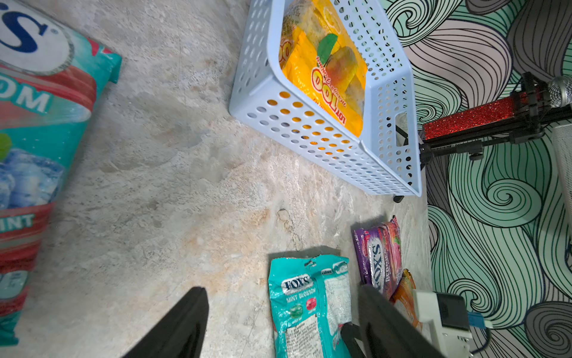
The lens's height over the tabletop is 17.3 cm.
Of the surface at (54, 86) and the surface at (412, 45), the surface at (412, 45) is higher.
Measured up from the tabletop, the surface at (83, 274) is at 0.0 cm.
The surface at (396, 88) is 5.4 cm above the tabletop.
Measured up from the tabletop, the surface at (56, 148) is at 2.0 cm.
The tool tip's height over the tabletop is 9.7 cm.
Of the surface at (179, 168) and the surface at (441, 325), the surface at (179, 168) is lower.
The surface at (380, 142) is 2.1 cm above the tabletop.
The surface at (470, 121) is 14.8 cm above the tabletop.
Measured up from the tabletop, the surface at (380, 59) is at 4.8 cm.
